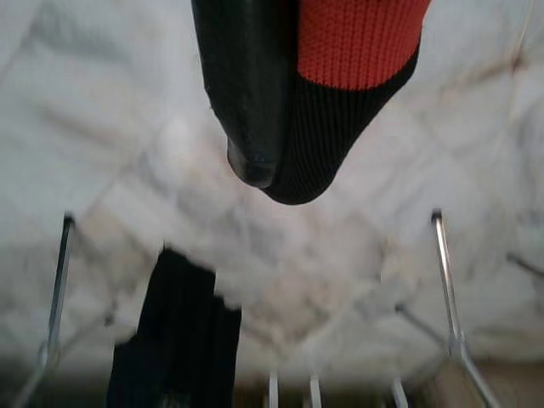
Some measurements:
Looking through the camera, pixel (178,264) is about 886 mm away.
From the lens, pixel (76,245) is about 1016 mm away.
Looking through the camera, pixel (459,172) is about 883 mm away.
